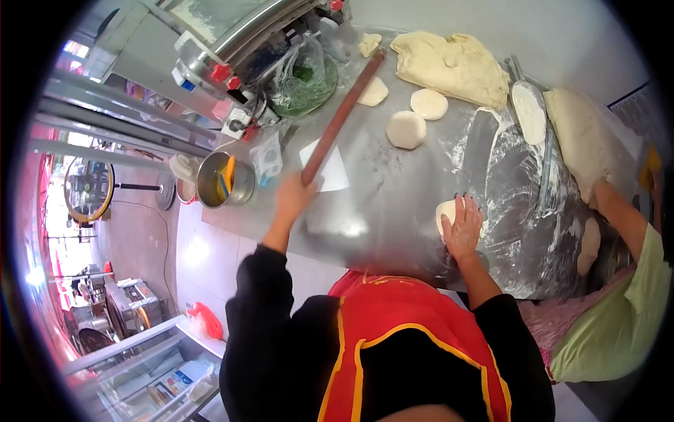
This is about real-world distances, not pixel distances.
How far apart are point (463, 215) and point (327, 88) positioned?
47.9 cm

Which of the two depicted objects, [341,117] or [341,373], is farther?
[341,117]

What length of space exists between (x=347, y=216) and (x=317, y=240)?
10.6 centimetres

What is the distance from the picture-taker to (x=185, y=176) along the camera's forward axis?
65.6 centimetres

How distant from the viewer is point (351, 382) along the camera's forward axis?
15.8 centimetres

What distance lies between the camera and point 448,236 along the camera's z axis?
47.4 cm

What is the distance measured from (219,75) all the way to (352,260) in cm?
51.8

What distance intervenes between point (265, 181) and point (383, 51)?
46.5 cm

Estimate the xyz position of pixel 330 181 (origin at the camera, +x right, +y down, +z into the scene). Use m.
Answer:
(-0.051, -0.083, 0.547)

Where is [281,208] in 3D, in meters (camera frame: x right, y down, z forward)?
(-0.133, -0.011, 0.403)

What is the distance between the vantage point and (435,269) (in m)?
0.520

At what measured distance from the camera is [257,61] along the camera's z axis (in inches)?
17.00

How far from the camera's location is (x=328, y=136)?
17.61 inches

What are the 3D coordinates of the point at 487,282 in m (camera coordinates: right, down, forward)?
(0.290, 0.146, 0.375)

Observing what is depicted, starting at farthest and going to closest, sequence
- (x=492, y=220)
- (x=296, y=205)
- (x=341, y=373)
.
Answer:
1. (x=492, y=220)
2. (x=296, y=205)
3. (x=341, y=373)

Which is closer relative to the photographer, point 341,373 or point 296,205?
point 341,373

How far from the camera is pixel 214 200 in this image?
50.8cm

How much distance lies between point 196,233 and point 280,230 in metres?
1.617

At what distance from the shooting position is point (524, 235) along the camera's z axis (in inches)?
18.87

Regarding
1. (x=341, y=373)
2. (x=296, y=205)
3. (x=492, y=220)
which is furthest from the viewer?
(x=492, y=220)

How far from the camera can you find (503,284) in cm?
48.8

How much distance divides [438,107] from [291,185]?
1.380ft
